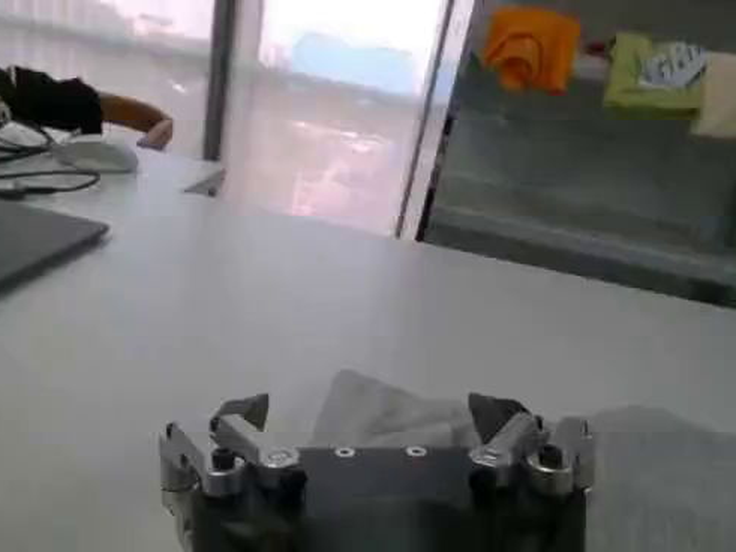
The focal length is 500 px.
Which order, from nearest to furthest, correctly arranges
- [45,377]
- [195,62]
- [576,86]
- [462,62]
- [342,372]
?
[45,377], [342,372], [462,62], [576,86], [195,62]

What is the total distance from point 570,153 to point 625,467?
1369 mm

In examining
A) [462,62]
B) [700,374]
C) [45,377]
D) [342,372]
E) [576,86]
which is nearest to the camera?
[45,377]

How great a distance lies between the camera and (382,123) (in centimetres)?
170.6

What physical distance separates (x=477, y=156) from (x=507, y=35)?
1.601ft

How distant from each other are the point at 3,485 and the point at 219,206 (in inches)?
16.95

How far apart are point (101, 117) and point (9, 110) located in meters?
0.258

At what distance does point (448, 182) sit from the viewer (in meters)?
1.401

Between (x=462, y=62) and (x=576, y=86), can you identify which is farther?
(x=576, y=86)

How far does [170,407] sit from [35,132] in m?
0.678

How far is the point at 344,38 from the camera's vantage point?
5.338 ft

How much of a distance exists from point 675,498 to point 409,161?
156.4cm

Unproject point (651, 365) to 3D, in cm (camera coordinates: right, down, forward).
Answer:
(23.6, 7.5, 42.3)

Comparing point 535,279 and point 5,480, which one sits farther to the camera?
point 535,279

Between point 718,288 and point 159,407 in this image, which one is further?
point 718,288

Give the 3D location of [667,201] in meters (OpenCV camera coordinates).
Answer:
(0.887, -0.220, 1.509)

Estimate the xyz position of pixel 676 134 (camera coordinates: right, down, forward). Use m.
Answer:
(0.874, -0.402, 1.447)

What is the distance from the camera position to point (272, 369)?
0.971ft

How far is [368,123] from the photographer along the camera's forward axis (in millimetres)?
1709

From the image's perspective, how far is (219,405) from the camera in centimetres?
25.5

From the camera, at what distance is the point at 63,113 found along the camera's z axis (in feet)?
4.786

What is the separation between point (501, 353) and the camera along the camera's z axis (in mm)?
383

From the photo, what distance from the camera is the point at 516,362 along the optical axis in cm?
37.5
